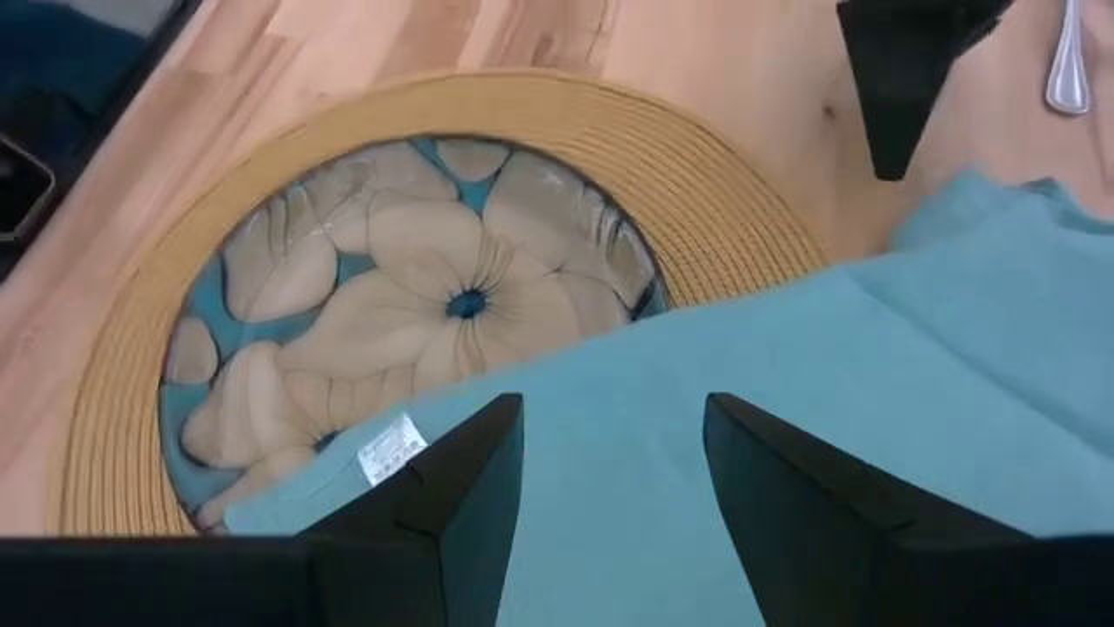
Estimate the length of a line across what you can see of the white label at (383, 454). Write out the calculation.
True size: about 2.6 cm
Edge pixels: (363, 472), (415, 429)
Apparent size = sqrt((415 - 363)^2 + (472 - 429)^2) = 67 px
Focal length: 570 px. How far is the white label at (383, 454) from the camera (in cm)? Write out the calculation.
Distance from the camera = focal length * true size / apparent size = 570 * 2.6 / 67 = 22.1 cm
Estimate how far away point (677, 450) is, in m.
0.21
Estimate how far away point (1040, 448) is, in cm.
19.4
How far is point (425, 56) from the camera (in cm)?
34.0
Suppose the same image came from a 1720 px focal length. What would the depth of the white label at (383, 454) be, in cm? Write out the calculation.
Distance from the camera = focal length * true size / apparent size = 1720 * 2.6 / 67 = 66.7 cm
